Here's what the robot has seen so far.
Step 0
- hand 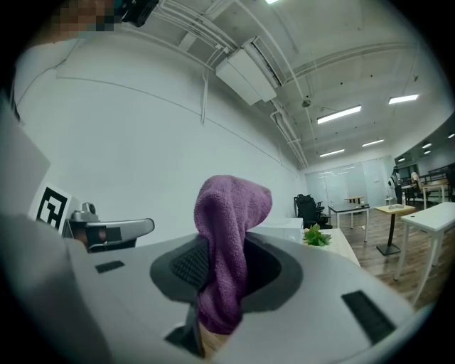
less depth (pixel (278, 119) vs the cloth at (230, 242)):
The cloth at (230, 242).
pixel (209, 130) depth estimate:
1.16 m.
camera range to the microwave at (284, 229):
0.56 m.
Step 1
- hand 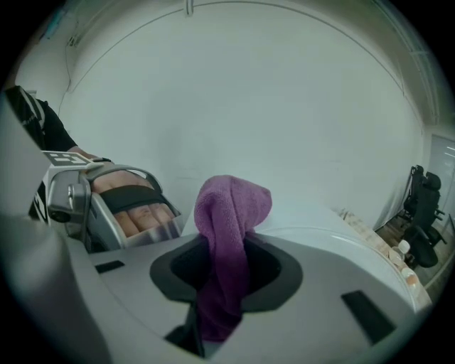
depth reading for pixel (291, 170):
0.50 m.
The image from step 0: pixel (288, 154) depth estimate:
3.84 m.
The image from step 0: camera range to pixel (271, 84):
1.34 m.
